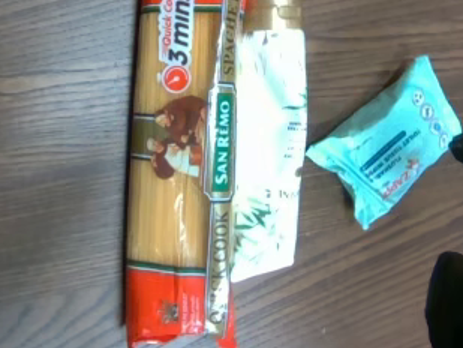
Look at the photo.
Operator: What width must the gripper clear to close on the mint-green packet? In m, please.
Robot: 0.070
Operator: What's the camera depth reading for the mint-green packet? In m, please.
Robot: 0.390
